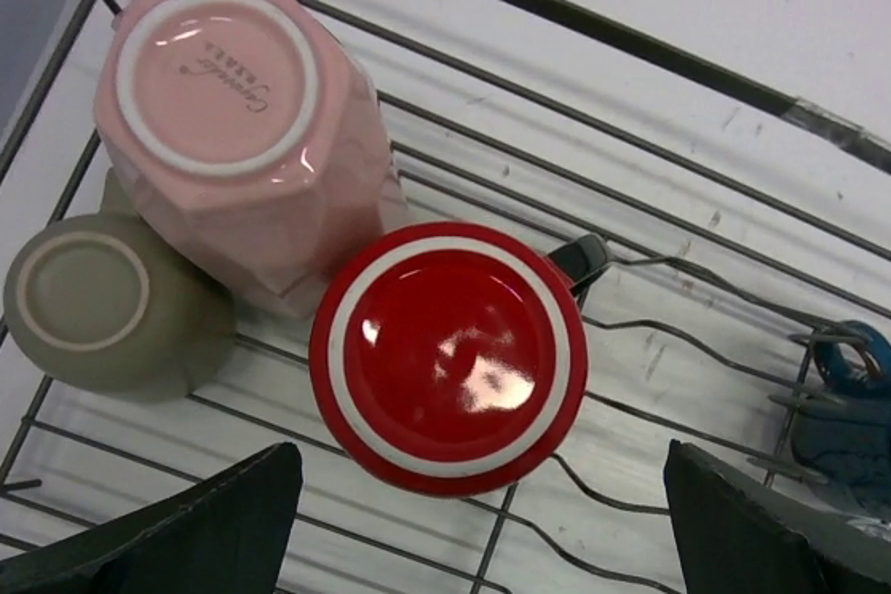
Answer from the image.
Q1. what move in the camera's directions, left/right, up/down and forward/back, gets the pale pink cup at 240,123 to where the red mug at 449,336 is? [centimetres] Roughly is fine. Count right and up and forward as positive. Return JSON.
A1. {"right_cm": 5, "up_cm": -5, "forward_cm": 3}

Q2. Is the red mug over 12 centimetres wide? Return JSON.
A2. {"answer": false}

